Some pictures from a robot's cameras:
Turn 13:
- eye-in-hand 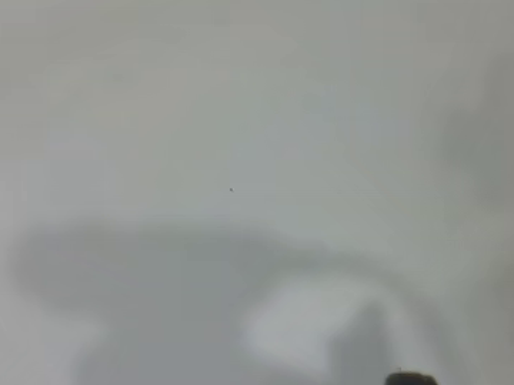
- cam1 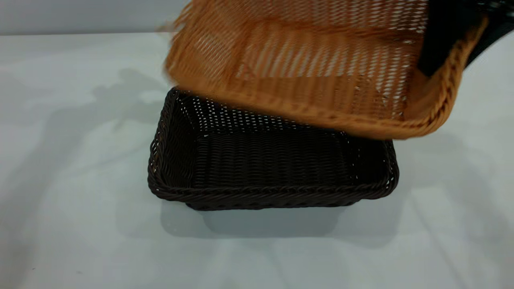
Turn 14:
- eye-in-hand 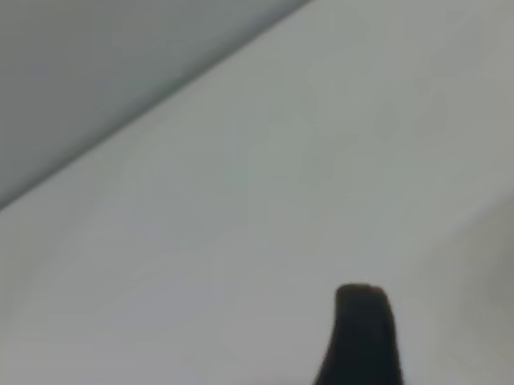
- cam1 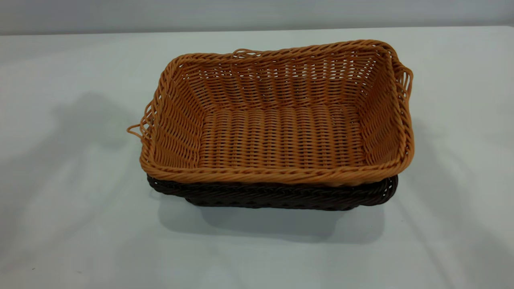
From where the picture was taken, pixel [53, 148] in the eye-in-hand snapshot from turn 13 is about 32.5 cm away.
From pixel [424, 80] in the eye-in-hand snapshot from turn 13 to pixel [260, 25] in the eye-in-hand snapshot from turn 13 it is 6.6 cm.
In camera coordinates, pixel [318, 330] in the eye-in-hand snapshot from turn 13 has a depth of 31.5 cm.
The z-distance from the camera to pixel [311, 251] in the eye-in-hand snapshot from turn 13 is 32.1 cm.
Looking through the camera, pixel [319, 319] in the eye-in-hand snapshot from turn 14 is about 47.9 cm away.
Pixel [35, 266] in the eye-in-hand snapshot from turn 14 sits 52.7 cm from the camera.
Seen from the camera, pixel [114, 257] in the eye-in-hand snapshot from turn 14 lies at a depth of 51.9 cm.
